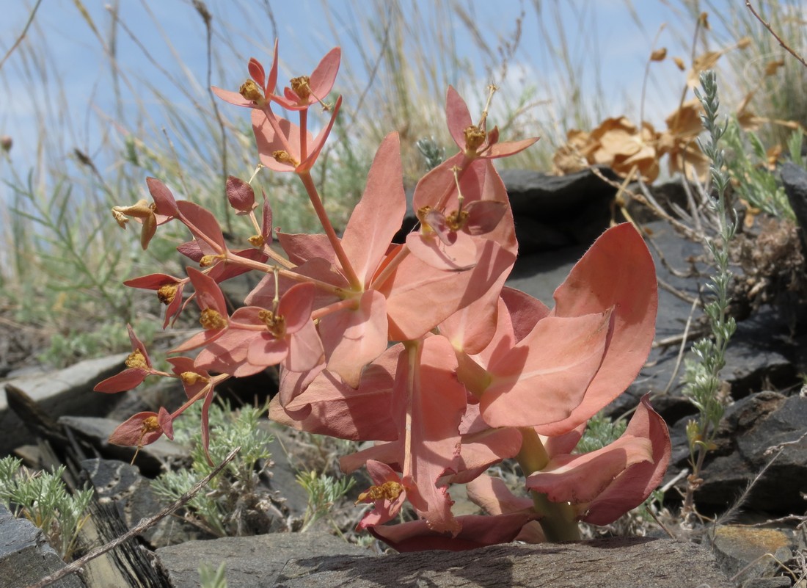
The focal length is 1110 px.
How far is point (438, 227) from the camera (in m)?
0.253
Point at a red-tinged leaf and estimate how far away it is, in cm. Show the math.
Pixel: (631, 313)
Endpoints: (586, 420), (624, 223)
Size in pixels = √((624 − 586)² + (420 − 223)²) = 201 px
Actual size ≈ 5.2 cm
Depth = focal length × actual size / size in pixels = 1110 × 5.2 / 201 = 28.7 cm
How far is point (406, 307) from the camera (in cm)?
27.1
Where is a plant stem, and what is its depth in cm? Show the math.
Pixel: (330, 231)
Endpoints: (303, 171), (359, 291)
Size in pixels = √((359 − 303)² + (291 − 171)²) = 132 px
Actual size ≈ 3.2 cm
Depth = focal length × actual size / size in pixels = 1110 × 3.2 / 132 = 26.9 cm
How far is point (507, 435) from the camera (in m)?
0.284
